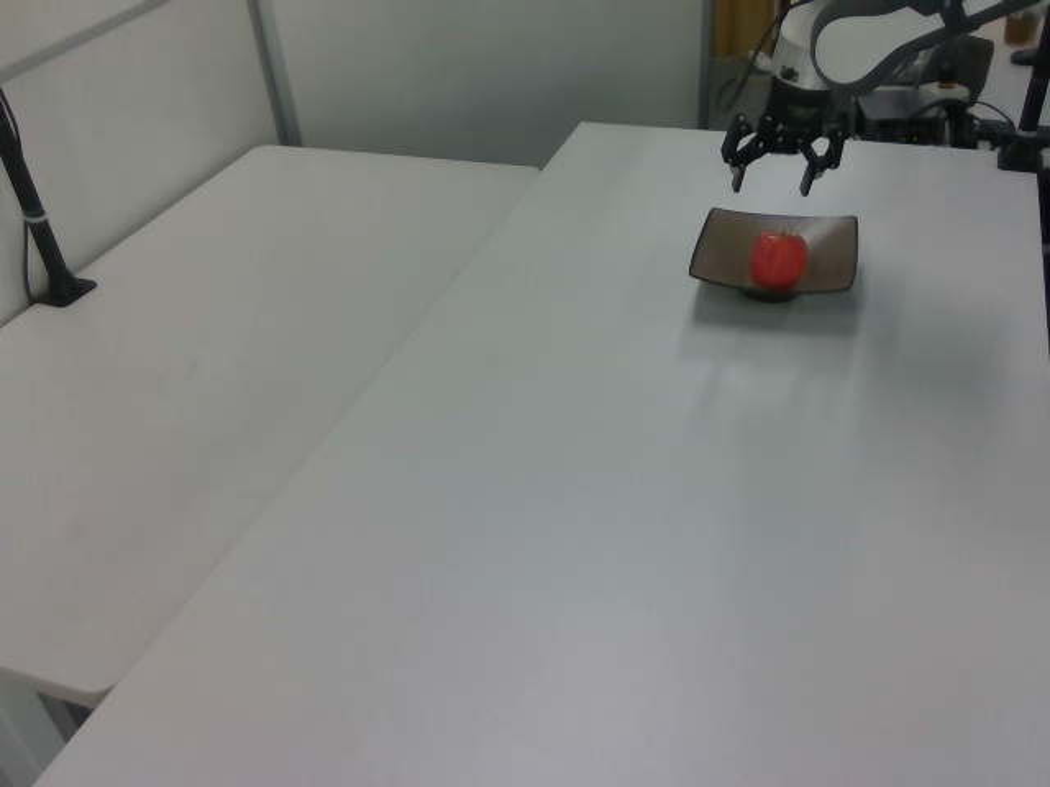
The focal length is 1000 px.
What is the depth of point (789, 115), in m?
1.222
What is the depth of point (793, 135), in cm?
126.6
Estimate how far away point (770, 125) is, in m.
1.256
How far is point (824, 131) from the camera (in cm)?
127.1
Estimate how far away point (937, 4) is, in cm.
96.6
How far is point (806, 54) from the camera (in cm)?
115.9
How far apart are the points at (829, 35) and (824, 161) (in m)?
0.285
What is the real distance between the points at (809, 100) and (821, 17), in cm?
15.7
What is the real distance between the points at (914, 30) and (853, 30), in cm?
5.9
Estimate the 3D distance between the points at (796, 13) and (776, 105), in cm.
11.4
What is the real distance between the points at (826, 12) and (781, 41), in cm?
13.1
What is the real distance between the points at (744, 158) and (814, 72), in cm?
15.1
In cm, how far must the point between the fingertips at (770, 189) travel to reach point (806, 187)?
4.7
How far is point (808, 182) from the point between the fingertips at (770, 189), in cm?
4.9
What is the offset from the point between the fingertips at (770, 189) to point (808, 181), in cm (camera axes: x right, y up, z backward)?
4.5, 0.7, 1.9
